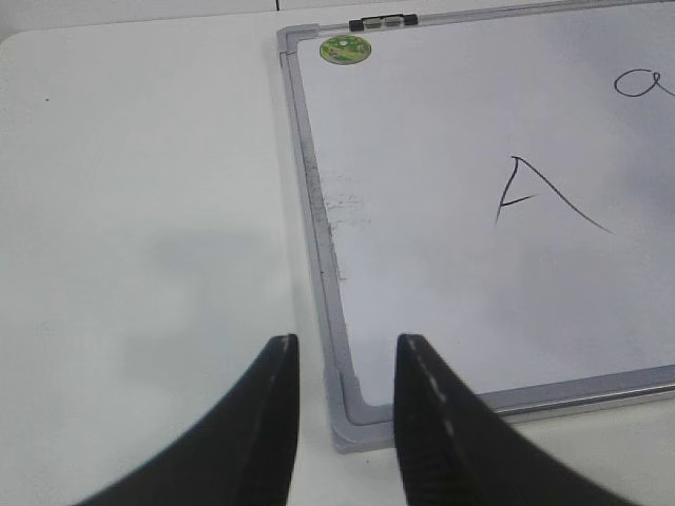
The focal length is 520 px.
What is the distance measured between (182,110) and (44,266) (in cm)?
19.0

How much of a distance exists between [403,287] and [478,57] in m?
0.287

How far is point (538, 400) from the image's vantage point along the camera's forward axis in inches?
11.95

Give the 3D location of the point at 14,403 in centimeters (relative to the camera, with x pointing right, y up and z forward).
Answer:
(-19.5, -10.1, 31.6)

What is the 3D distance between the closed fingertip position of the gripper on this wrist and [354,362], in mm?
206

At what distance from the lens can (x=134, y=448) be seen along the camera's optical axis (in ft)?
0.978

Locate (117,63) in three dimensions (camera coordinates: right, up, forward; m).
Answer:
(-0.227, 0.177, 0.539)

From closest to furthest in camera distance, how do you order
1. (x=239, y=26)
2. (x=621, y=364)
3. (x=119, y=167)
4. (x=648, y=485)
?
(x=648, y=485) → (x=621, y=364) → (x=119, y=167) → (x=239, y=26)

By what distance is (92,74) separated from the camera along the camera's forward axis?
0.529m

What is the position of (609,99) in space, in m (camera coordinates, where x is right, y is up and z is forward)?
(0.246, 0.123, 0.475)

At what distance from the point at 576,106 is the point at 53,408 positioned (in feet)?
1.540

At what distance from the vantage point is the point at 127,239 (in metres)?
0.394

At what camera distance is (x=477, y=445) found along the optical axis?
0.075 m

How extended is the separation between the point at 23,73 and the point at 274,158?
0.297 meters

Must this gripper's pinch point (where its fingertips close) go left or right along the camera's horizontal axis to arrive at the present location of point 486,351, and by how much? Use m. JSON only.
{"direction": "right", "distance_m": 0.090}

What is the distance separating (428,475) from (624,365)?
283 millimetres

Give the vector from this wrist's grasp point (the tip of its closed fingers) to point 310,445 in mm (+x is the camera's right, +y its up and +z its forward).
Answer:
(-18, -84, 176)

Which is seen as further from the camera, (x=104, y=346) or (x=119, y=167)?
(x=119, y=167)

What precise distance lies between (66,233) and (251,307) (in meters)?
0.162

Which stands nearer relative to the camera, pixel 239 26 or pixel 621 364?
pixel 621 364

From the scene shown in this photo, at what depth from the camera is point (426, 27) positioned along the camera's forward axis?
55.8 cm

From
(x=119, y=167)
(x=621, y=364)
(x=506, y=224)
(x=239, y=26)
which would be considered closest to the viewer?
(x=621, y=364)

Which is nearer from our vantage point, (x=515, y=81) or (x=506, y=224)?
(x=506, y=224)

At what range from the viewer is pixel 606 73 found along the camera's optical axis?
0.498 m

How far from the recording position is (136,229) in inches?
15.75

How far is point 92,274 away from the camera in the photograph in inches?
14.74

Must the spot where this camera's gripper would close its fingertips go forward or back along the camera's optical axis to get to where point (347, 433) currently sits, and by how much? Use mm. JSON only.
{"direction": "forward", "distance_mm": 169}
